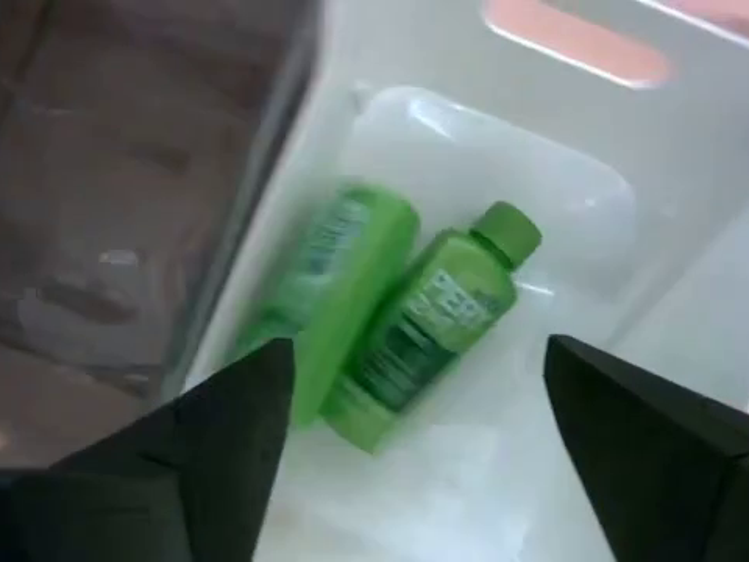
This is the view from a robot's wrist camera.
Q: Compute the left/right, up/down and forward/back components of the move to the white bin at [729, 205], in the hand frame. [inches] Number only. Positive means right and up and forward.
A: +4, +1, +2
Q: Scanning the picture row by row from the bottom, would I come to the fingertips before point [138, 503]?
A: no
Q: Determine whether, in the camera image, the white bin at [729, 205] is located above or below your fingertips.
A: above
